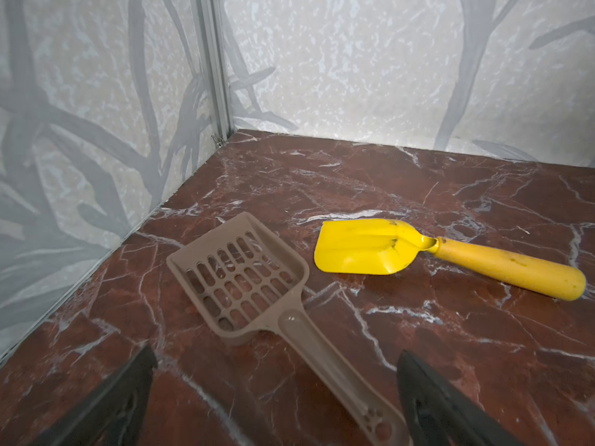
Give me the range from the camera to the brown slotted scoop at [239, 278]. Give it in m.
The camera is 0.222 m from the brown slotted scoop at [239, 278].

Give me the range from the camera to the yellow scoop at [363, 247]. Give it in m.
The camera is 0.228 m from the yellow scoop at [363, 247].

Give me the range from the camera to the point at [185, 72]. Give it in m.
The camera is 0.385 m from the point at [185, 72].

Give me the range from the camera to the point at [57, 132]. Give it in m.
The camera is 0.227 m from the point at [57, 132].

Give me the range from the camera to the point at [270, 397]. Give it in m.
The camera is 0.159 m from the point at [270, 397].

